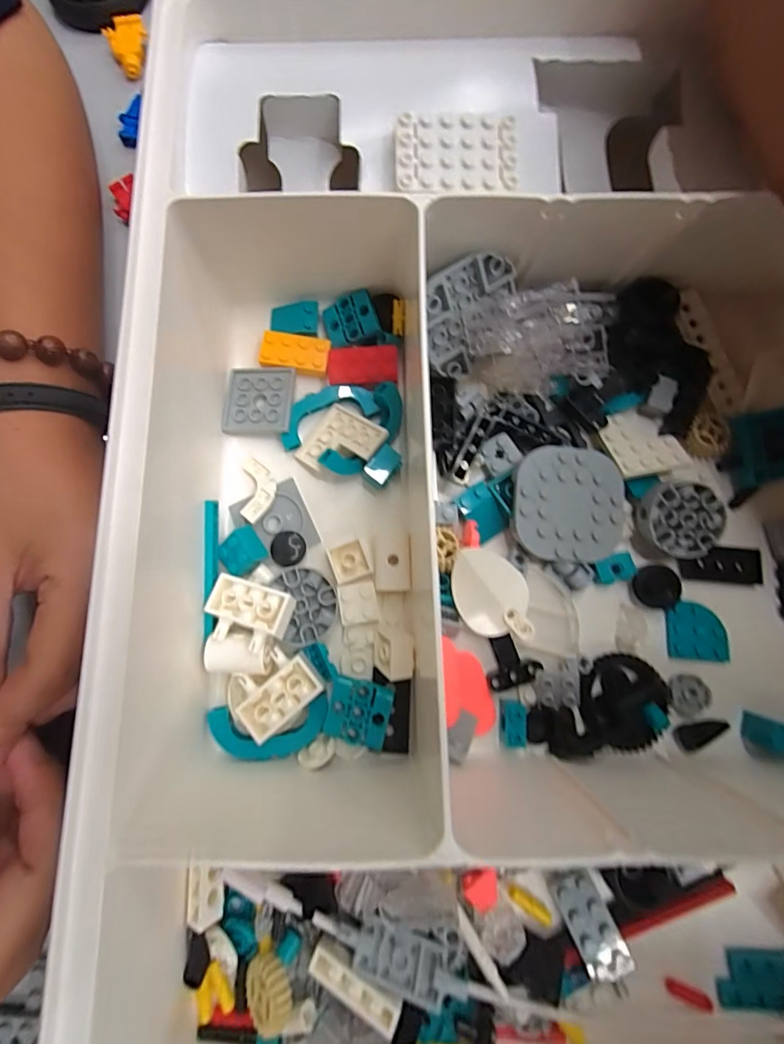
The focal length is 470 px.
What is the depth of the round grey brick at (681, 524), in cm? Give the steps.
Edges: (634, 518), (727, 518)
Real span ≈ 3.9 cm
Apparent span = 727 - 634 = 93 px
Distance from the camera = focal length · real span / apparent span = 470 · 3.9 / 93 = 19.7 cm
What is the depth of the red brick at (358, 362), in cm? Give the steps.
Edges: (326, 368), (399, 363)
Real span ≈ 3.3 cm
Apparent span = √((399 - 326)² + (368 - 363)²) = 73 px
Distance from the camera = focal length · real span / apparent span = 470 · 3.3 / 73 = 21.2 cm
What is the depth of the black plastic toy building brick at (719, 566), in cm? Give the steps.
Edges: (677, 562), (762, 570)
Real span ≈ 3.7 cm
Apparent span = √((762 - 677)² + (570 - 562)²) = 85 px
Distance from the camera = focal length · real span / apparent span = 470 · 3.7 / 85 = 20.5 cm
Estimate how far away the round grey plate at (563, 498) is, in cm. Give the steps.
Edges: (570, 447), (570, 563)
Real span ≈ 5.0 cm
Apparent span = 563 - 447 = 116 px
Distance from the camera = focal length · real span / apparent span = 470 · 5.0 / 116 = 20.3 cm
